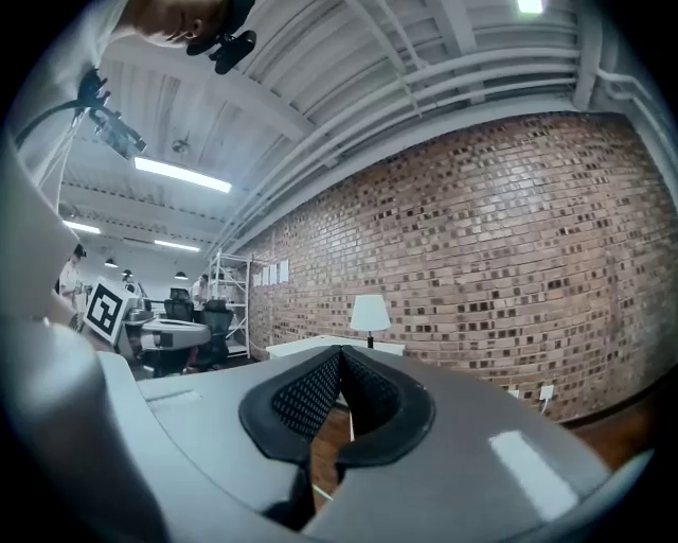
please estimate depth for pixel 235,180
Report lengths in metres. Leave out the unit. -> 2.21
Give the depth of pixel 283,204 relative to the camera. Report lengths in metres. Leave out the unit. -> 2.40
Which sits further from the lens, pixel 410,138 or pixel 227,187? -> pixel 227,187
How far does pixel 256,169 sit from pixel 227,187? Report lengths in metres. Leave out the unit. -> 0.69
